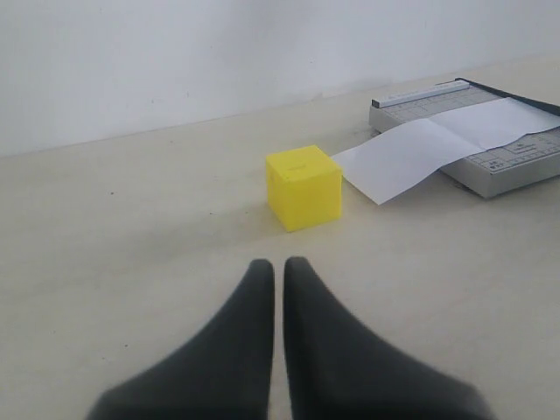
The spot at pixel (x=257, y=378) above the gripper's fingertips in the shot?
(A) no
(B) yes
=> A
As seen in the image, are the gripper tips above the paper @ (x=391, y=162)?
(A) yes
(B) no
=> B
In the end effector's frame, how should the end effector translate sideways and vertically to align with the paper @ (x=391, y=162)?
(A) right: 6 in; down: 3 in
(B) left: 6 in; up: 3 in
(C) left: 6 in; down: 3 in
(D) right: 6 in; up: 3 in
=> A
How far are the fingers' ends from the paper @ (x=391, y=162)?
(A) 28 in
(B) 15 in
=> B
